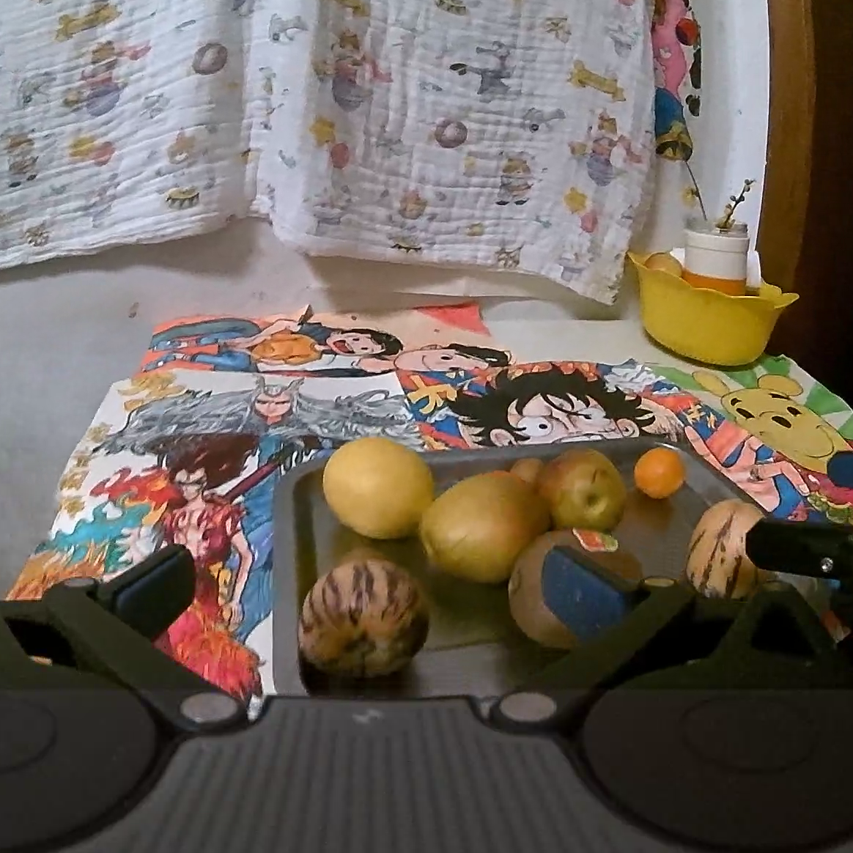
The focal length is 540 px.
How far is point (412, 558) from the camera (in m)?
0.279
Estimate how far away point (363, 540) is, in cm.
29.2
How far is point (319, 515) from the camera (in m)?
0.314
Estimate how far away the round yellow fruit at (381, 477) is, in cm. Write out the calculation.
Real size ≈ 5.1 cm
Endpoints: (352, 529), (400, 445)
Size in pixels = √((400 - 352)² + (529 - 445)²) = 97 px
Distance from the camera = focal length · real size / size in pixels = 540 · 5.1 / 97 = 28.4 cm
